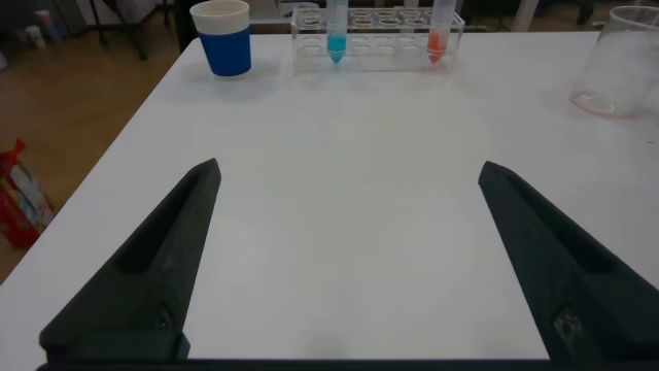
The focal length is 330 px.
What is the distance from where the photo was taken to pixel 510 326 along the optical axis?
0.223m

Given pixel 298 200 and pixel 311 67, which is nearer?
pixel 298 200

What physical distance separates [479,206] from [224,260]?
226 millimetres

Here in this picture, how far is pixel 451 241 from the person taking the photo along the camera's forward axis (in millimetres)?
274

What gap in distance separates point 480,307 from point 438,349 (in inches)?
1.82

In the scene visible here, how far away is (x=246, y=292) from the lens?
243mm

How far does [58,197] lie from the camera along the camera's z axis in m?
1.334

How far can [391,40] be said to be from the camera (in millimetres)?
535

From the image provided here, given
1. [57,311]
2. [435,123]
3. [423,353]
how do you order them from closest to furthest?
[423,353], [57,311], [435,123]

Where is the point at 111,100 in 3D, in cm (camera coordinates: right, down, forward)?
(-122.0, -48.3, 189.7)

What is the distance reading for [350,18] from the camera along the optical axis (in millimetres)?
480

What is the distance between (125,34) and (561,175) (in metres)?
3.208

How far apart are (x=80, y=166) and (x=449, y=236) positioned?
1.693m

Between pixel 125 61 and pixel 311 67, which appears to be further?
pixel 125 61

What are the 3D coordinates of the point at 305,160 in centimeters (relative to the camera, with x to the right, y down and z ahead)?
(-2.0, -2.6, 35.1)

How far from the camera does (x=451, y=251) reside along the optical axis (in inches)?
10.52

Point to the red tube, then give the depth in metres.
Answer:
(439, 31), 0.459 metres

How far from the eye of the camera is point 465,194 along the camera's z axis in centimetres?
31.3
